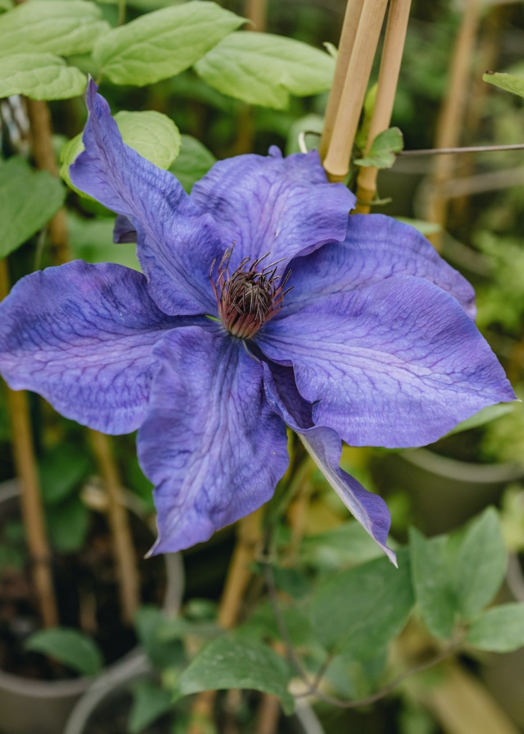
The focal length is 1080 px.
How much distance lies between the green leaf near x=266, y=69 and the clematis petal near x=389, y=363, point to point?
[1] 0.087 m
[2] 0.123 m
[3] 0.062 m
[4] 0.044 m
[2] 0.123 m
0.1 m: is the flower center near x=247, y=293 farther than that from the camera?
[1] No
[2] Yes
[2] Yes
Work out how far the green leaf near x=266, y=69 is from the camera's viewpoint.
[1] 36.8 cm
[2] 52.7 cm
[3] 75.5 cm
[1] 36.8 cm
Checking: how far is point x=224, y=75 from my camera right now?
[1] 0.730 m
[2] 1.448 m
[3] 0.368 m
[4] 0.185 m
[3] 0.368 m
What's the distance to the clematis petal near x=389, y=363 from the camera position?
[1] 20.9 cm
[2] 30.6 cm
[2] 30.6 cm
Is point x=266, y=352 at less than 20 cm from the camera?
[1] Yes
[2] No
[2] No
